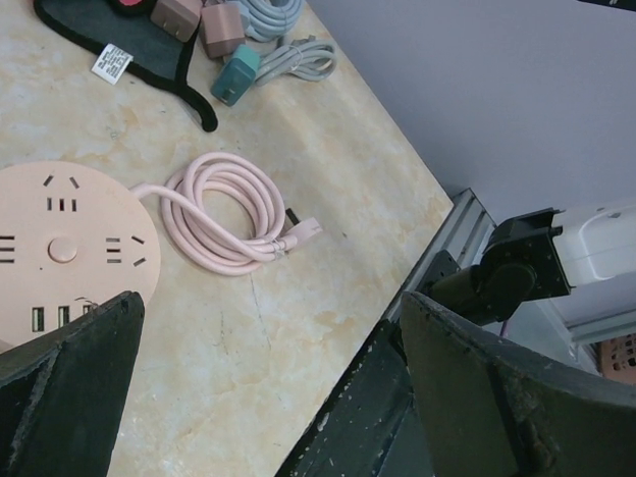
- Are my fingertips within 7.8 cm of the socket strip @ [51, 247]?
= No
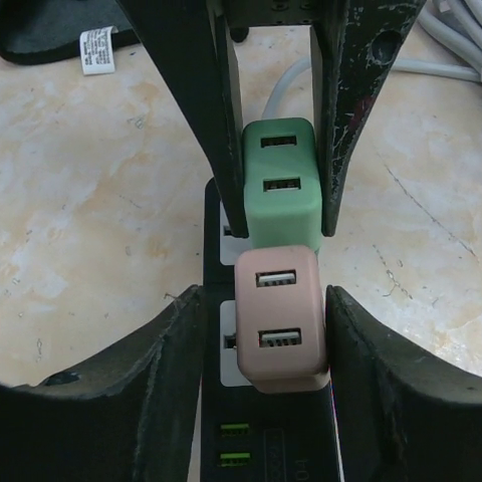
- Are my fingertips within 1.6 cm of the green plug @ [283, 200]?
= No
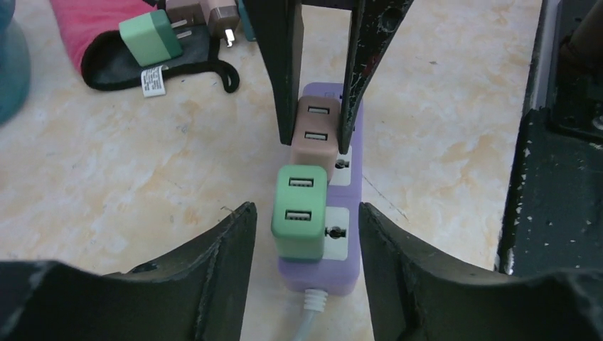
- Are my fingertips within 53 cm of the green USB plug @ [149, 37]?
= Yes
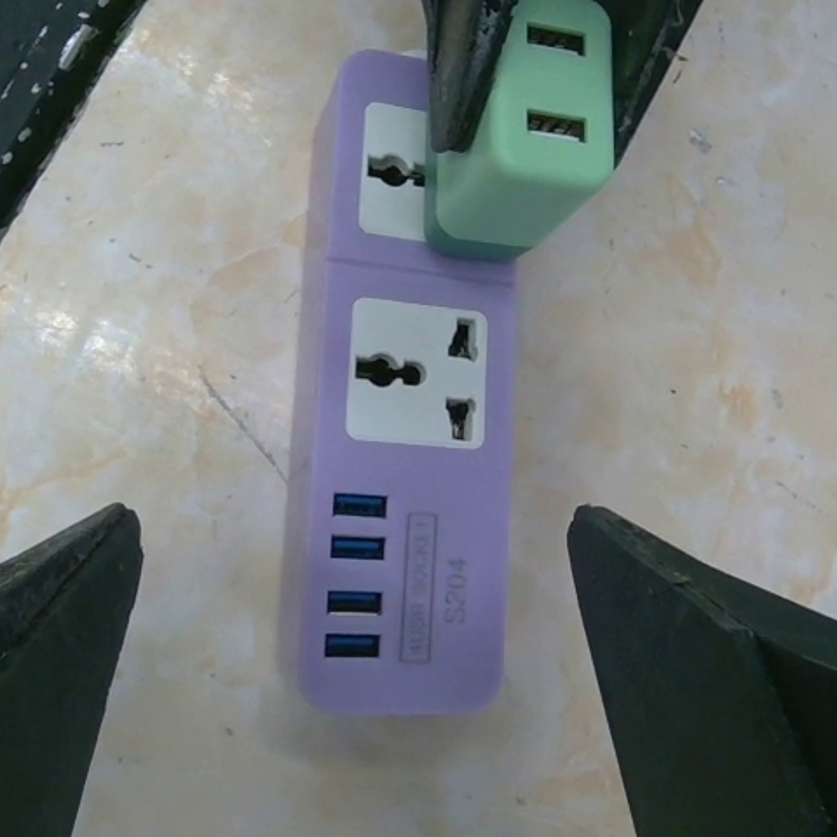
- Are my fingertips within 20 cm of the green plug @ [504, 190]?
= Yes
